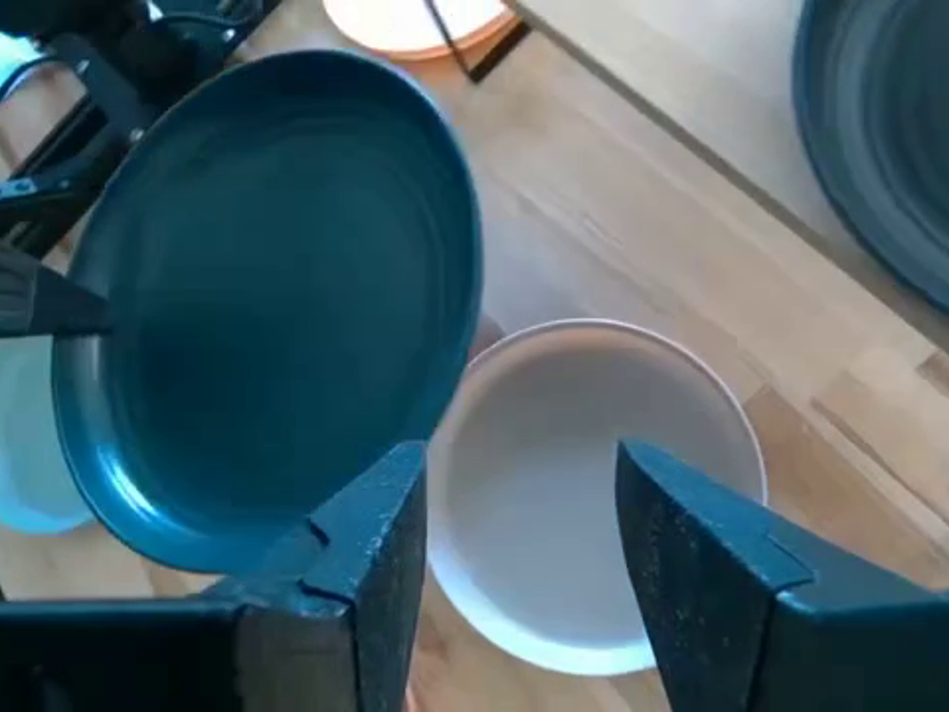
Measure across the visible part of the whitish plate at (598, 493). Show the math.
Physical span ~ 19.0 cm
Edges: (480, 633), (678, 344)
Apparent span = sqrt((678 - 480)**2 + (633 - 344)**2) = 350 px
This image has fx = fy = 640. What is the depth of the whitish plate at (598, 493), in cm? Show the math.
Distance from the camera = focal length * physical span / apparent span = 640 * 19.0 / 350 = 34.7 cm
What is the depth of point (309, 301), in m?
0.260
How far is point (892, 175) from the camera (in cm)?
19.4
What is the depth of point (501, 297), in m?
0.404
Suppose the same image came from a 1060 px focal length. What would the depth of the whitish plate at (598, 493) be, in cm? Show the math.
Distance from the camera = focal length * physical span / apparent span = 1060 * 19.0 / 350 = 57.5 cm
